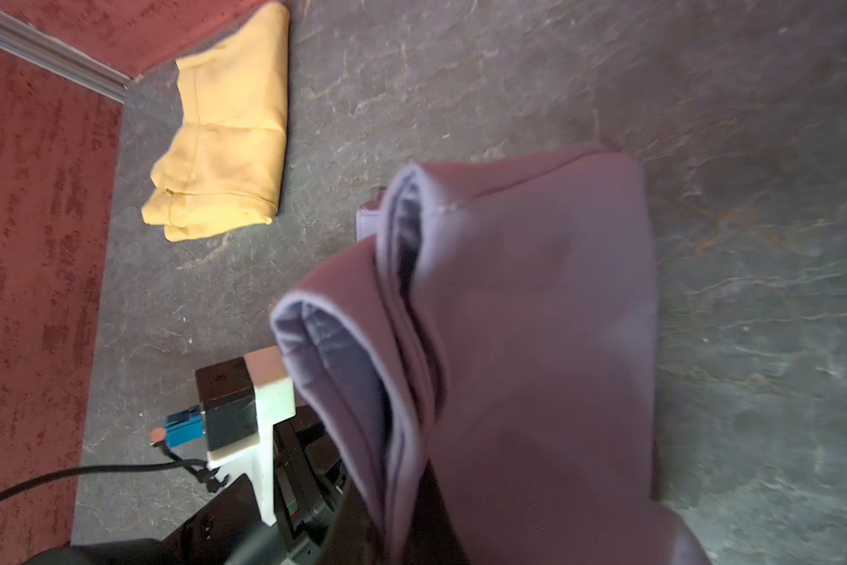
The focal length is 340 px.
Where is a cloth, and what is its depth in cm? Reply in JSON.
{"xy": [217, 177], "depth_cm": 37.3}
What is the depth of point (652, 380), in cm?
20.0
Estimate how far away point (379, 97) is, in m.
0.32
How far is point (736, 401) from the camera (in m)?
0.18
